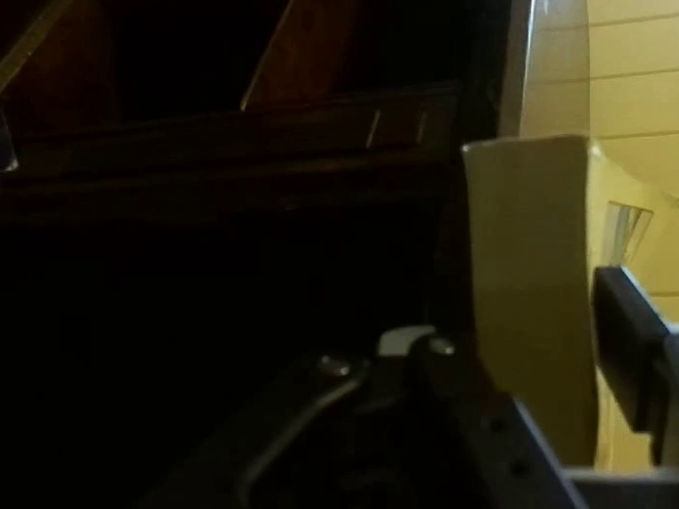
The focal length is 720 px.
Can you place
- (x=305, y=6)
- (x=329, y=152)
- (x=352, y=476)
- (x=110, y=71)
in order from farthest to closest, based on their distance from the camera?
1. (x=110, y=71)
2. (x=305, y=6)
3. (x=329, y=152)
4. (x=352, y=476)

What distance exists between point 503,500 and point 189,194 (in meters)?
0.228

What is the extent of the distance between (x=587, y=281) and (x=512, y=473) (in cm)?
7.3

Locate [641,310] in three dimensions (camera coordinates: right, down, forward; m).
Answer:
(0.060, 0.011, 0.139)

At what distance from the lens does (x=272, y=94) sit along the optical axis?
0.331 m

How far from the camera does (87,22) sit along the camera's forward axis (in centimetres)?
41.1

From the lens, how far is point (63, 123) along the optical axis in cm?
39.4

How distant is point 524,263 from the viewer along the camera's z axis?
0.502 ft

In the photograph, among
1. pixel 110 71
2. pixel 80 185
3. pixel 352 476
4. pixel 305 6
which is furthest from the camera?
pixel 110 71

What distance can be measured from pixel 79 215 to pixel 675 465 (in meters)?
0.262

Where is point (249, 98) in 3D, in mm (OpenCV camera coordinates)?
(-39, -68, 315)

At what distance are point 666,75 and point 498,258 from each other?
58.1 centimetres

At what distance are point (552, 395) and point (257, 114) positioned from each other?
18.9cm

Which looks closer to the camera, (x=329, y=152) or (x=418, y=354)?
(x=418, y=354)

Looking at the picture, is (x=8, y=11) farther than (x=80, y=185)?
Yes

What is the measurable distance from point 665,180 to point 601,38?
0.673ft

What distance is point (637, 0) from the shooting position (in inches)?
28.23

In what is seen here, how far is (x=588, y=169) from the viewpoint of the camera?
0.146 meters

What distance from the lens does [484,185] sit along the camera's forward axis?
15.4cm

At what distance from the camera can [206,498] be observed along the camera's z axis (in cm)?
9.2

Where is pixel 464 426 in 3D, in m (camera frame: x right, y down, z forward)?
(0.017, 0.023, 0.096)

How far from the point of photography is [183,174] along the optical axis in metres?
0.294

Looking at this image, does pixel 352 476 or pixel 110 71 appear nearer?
pixel 352 476
